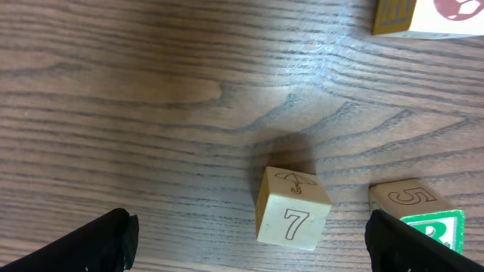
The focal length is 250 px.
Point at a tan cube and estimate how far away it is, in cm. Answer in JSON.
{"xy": [294, 208], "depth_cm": 11.4}
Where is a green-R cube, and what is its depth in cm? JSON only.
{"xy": [421, 214], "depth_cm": 11.4}
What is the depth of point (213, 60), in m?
0.124
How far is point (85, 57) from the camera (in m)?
0.125
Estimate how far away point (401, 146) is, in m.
0.135
